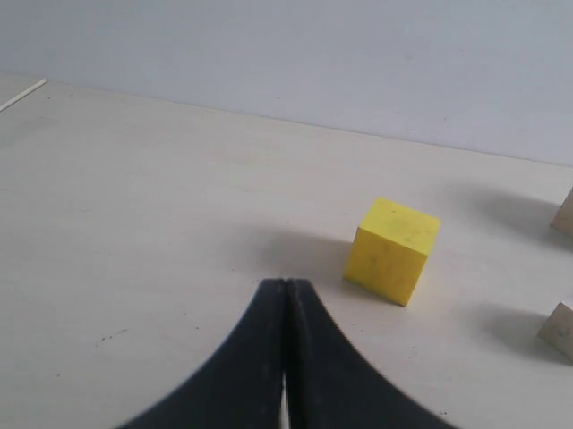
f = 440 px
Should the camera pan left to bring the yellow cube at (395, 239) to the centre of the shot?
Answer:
no
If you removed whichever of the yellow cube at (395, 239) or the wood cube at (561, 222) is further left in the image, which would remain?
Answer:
the wood cube
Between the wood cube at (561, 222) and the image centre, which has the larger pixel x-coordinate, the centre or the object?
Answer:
the object
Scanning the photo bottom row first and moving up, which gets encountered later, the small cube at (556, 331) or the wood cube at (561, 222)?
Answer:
the wood cube
